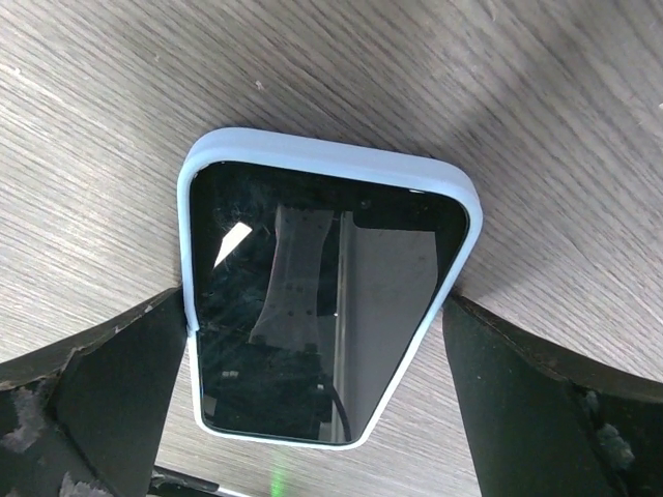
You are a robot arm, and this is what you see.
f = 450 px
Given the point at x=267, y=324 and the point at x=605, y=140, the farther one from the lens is the point at x=267, y=324.
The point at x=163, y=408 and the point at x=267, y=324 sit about 3.9 cm from each other.
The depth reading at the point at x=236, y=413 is 17.7 cm.
